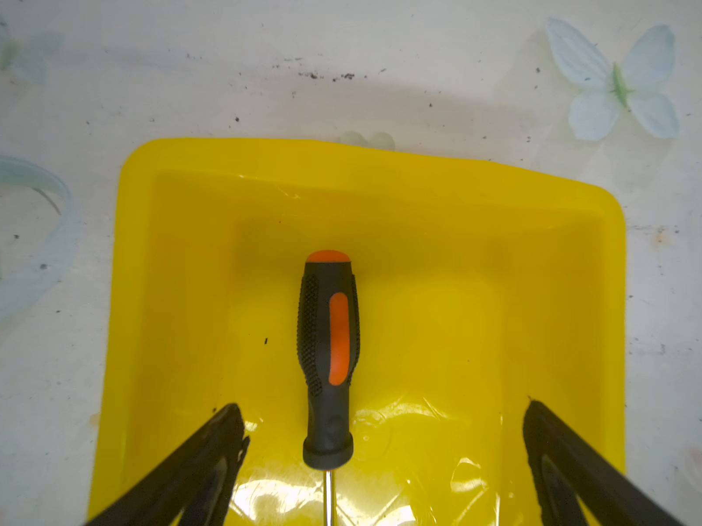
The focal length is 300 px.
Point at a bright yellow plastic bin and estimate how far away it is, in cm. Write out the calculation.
Location: (603, 318)
Endpoints: (108, 327), (625, 345)
Size in pixels = sqrt((625 - 108)^2 + (345 - 327)^2) = 517 px
Real size ≈ 17.8 cm
Distance from the camera = focal length * real size / size in pixels = 300 * 17.8 / 517 = 10.3 cm
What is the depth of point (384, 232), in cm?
17.1
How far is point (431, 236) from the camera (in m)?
0.17
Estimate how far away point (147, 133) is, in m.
0.16
